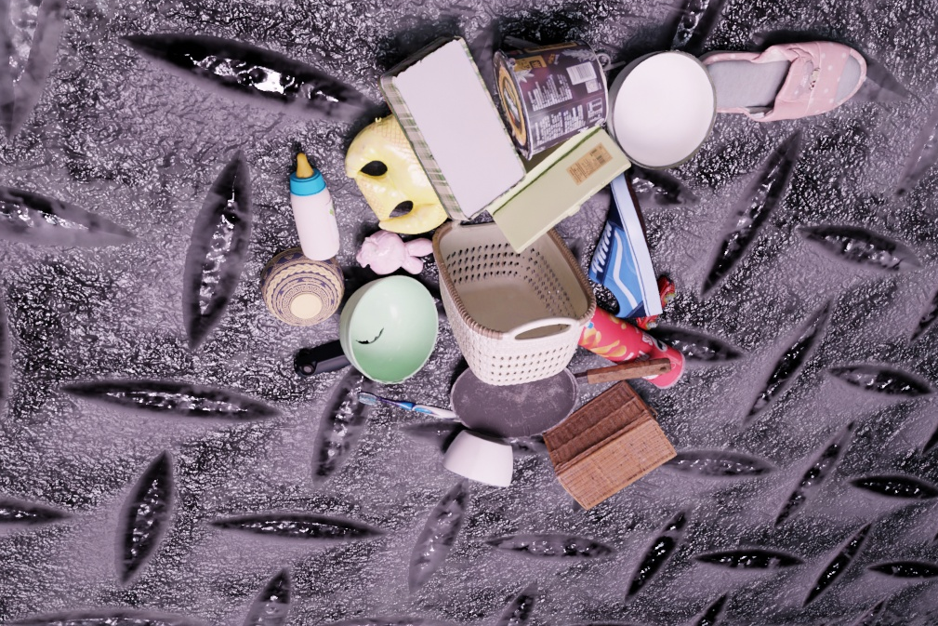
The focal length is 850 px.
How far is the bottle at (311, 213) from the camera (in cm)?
109.3
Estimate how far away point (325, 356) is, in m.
1.220
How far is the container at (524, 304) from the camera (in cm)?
114.9
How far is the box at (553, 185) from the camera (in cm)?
111.7
